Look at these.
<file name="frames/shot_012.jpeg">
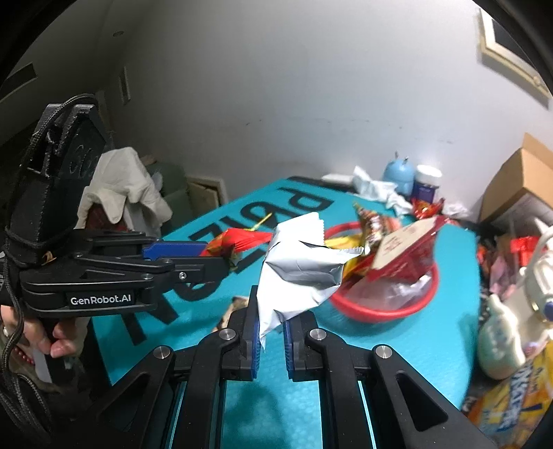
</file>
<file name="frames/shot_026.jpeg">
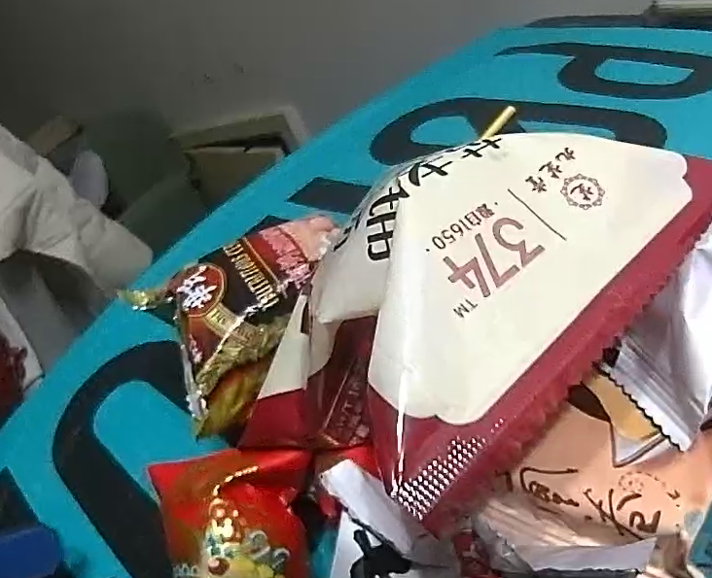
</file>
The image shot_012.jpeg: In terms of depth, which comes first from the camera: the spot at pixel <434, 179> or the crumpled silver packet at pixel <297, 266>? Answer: Closer: the crumpled silver packet at pixel <297, 266>
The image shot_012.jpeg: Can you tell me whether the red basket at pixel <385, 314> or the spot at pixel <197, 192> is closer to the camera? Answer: The red basket at pixel <385, 314> sits closer.
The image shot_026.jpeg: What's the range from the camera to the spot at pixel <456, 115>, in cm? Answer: Roughly 34.6 cm from the viewpoint.
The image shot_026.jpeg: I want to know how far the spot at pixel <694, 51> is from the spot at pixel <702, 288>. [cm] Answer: 30.3 cm
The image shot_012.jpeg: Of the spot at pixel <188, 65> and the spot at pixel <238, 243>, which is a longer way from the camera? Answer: My answer is the spot at pixel <188, 65>.
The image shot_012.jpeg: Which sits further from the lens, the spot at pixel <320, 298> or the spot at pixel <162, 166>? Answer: The spot at pixel <162, 166>, it's more distant.
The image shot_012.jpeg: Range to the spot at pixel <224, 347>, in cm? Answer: 6.7 cm.
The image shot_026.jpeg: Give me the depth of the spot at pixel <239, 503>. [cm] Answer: Its depth is about 12.7 cm.
